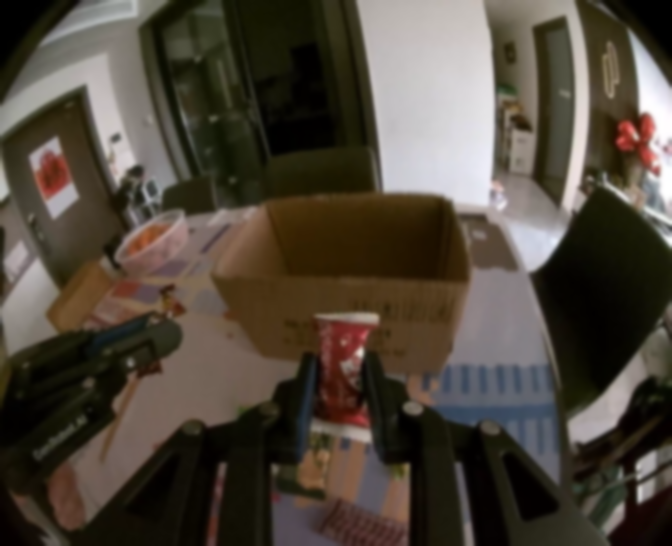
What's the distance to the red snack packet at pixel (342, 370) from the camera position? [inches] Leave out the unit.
4.1

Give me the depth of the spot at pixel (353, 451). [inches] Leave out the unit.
8.4

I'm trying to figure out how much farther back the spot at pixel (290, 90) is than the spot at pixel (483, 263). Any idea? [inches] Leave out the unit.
44.5

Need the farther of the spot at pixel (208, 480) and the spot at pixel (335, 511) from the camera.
spot at pixel (335, 511)

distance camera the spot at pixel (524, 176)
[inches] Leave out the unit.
92.8

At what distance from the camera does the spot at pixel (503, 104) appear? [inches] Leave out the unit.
91.6

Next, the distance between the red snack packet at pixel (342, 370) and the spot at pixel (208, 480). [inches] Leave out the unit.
2.7

